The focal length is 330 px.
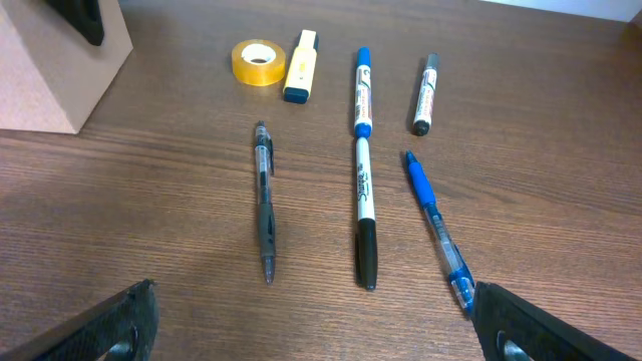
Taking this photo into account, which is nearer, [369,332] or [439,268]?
[369,332]

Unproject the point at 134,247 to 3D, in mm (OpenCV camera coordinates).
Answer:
(-120, 44, 211)

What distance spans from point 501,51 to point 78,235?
1.676 ft

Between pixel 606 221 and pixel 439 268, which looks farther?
pixel 606 221

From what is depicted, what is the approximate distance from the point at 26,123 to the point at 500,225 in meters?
0.379

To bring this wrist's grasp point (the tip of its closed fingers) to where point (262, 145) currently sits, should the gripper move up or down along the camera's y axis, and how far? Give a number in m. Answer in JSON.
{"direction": "up", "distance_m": 0.062}

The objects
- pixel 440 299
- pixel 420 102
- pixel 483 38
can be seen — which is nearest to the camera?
pixel 440 299

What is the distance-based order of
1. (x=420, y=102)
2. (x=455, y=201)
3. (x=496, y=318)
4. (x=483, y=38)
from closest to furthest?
(x=496, y=318) < (x=455, y=201) < (x=420, y=102) < (x=483, y=38)

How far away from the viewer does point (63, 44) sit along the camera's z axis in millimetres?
234

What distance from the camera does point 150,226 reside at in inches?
8.73

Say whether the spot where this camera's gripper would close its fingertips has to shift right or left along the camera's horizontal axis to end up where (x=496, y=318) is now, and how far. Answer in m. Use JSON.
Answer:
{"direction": "right", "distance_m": 0.046}

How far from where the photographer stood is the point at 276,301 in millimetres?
202

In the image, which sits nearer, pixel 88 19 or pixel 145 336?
pixel 145 336

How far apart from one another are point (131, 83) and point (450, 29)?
41.6 centimetres

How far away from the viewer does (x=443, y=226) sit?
0.803 ft

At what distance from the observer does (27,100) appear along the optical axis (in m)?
0.231

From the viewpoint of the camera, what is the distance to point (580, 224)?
0.887 ft

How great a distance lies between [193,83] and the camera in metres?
0.318

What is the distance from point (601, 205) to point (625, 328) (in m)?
0.112

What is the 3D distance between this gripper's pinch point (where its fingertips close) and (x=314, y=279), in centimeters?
12.3

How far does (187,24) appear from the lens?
38.2 centimetres

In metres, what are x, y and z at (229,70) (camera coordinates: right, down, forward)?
(-0.093, -0.113, 0.338)

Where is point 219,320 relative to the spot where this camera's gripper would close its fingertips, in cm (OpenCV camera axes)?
(-5.8, 4.8, 9.6)

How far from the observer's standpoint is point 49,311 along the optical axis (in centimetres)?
18.3

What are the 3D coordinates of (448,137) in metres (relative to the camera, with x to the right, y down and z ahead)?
(0.127, -0.040, 0.316)

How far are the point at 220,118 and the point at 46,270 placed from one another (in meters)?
0.165

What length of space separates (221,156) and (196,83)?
101 millimetres
